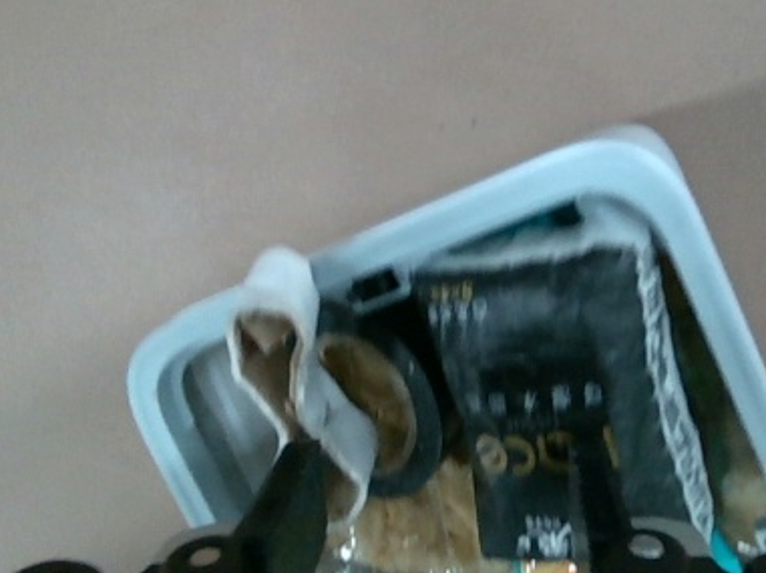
is the black packet at 543,362 more right than the gripper fingers
True or false?
True.
wrist camera: gripper needs up or down to point at the black packet at 543,362?
Up.
If I'm looking through this camera, how far away is the black tape roll at 417,435? Round it.
18 cm.
